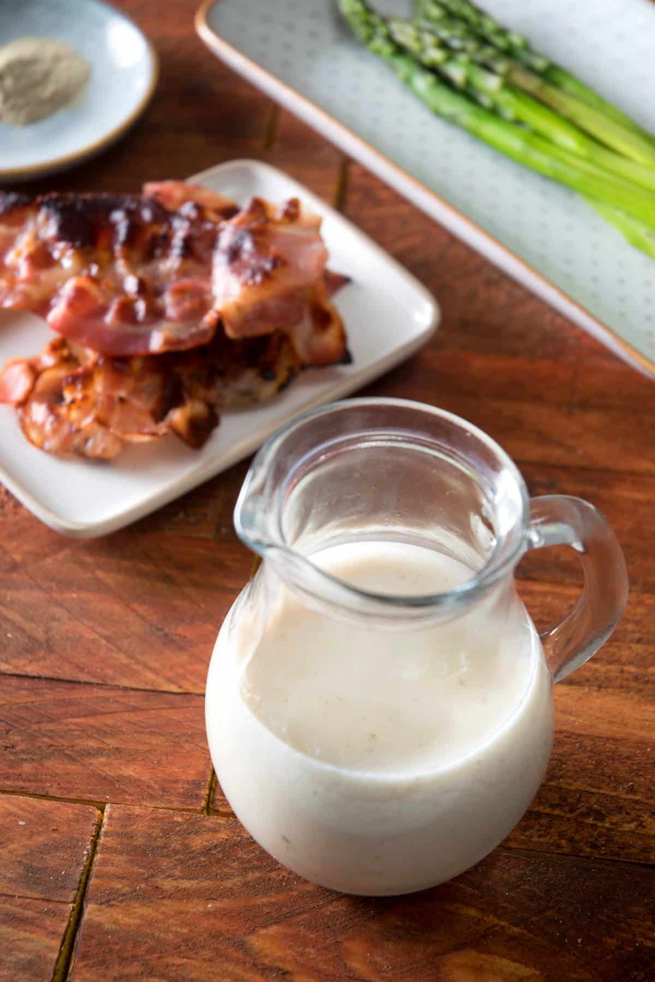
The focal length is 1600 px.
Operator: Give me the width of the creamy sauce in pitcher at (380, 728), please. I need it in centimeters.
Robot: About 8.1 cm.
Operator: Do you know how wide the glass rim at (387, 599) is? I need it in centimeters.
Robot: Close to 6.2 cm.
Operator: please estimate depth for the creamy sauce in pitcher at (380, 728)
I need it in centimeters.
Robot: Depth: 36.7 cm.
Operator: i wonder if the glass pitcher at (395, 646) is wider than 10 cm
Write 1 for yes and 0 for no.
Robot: 0
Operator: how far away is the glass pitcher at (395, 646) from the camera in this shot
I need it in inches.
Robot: Looks like 14.4 in.
